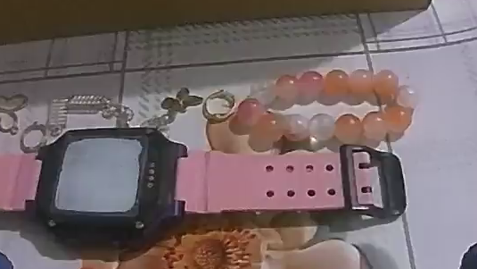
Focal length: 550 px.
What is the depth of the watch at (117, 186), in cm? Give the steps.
Physical size ≈ 4.1 cm
Opposite edges: (117, 128), (117, 247)
Apparent size = 247 - 128 = 119 px
Distance from the camera = focal length * physical size / apparent size = 550 * 4.1 / 119 = 18.9 cm
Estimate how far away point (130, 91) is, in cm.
21.6
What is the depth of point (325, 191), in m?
0.174
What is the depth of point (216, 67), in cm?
22.0
